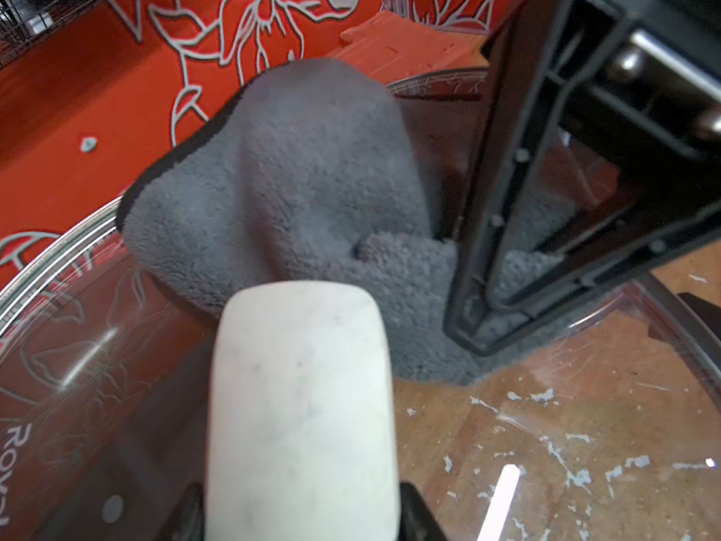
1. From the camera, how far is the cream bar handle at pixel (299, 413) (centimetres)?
It's roughly 8.1 centimetres from the lens.
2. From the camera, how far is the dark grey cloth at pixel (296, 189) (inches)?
About 4.8 inches from the camera.
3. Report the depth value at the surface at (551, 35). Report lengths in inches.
3.6 inches.
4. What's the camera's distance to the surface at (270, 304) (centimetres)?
Roughly 9.0 centimetres.
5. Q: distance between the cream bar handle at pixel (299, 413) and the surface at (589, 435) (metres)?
About 0.307 metres, straight-line.
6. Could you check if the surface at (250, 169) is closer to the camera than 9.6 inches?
yes
